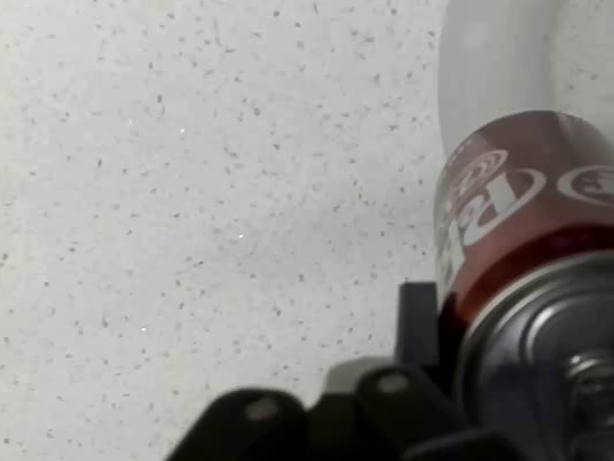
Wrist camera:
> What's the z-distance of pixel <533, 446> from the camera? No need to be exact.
15 cm.
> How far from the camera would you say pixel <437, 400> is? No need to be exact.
11 cm.
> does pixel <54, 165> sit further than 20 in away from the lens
No.
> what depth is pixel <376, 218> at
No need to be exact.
37 cm.
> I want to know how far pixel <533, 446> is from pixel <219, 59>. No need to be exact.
25 cm.
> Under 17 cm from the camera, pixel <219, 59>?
No.
